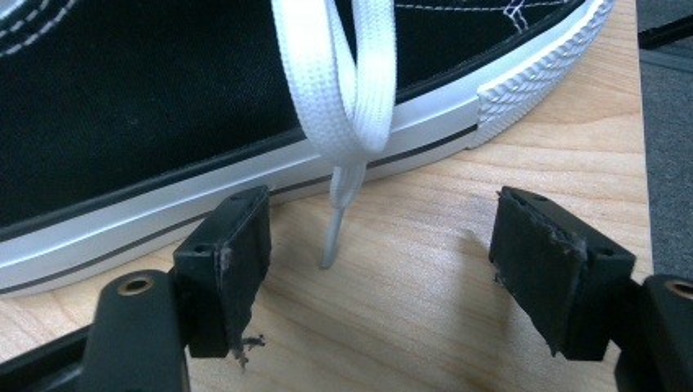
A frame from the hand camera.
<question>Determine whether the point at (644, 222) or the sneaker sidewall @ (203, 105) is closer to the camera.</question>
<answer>sneaker sidewall @ (203, 105)</answer>
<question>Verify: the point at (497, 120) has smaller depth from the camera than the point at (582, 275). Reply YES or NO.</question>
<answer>NO.</answer>
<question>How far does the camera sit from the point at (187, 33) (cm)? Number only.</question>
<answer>7.5</answer>
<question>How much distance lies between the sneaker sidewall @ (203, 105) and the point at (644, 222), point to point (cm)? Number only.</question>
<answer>13.4</answer>
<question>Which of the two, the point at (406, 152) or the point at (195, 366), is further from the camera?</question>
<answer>point at (406, 152)</answer>
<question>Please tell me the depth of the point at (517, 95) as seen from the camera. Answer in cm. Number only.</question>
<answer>11.0</answer>
